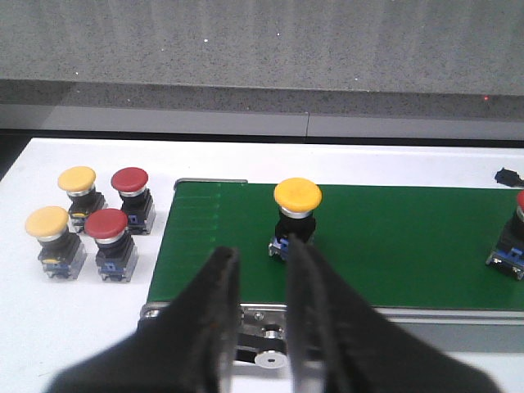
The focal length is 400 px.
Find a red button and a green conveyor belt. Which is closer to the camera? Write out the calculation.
Red button: pixel (129, 179), depth ~ 43.3 cm
Green conveyor belt: pixel (408, 246), depth ~ 37.8 cm
Comparison: 37.8 < 43.3
Closer: green conveyor belt
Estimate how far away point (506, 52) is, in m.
0.648
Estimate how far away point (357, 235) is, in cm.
38.6
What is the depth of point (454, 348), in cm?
36.9
